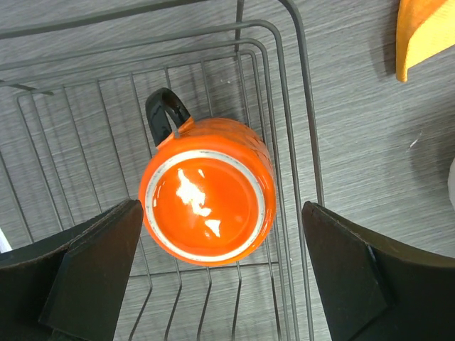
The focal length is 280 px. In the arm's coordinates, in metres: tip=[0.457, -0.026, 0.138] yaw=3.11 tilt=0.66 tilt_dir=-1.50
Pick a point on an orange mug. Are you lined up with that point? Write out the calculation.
Orange mug: pixel (207, 202)
Going straight down, the gripper lands at: (223, 200)
Offset right in the image ≈ -0.009 m
Offset up in the image ≈ -0.002 m
Image right, in the arm's axes = (cos(yaw), sin(yaw)) = (cos(3.11), sin(3.11)) = (-1.000, 0.032)
Image up, in the arm's axes = (-sin(yaw), cos(yaw)) = (-0.032, -1.000)
Move = offset right · image right + offset up · image up = -0.009 · (-1.000, 0.032) + (-0.002) · (-0.032, -1.000) = (0.009, 0.002) m
New position = tip + move = (0.457, -0.026) + (0.009, 0.002) = (0.466, -0.024) m
Length of the move = √(0.009² + 0.002²) = 0.009 m
Lined up (within 0.02 m)? 0.009 < 0.02, so yes
